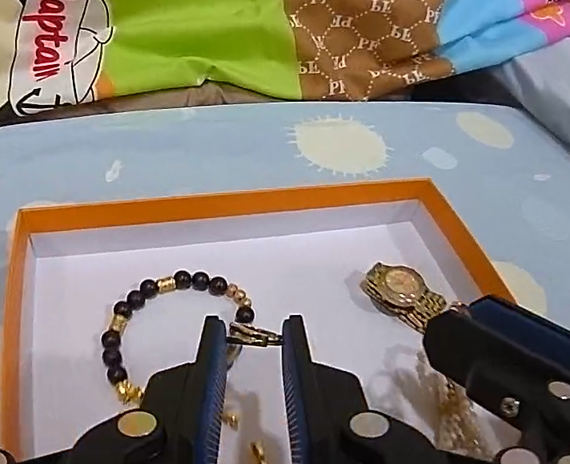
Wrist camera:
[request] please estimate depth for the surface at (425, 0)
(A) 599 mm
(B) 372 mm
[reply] B
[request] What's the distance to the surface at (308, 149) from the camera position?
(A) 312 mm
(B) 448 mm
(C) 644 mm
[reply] A
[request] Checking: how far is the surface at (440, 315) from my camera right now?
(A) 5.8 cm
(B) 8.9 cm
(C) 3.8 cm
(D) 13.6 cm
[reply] D
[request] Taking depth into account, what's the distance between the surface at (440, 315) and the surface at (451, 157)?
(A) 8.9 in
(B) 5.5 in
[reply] A
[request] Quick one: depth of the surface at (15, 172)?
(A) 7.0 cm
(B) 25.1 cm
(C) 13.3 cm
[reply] B
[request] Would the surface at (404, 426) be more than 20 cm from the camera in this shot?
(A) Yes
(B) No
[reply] B
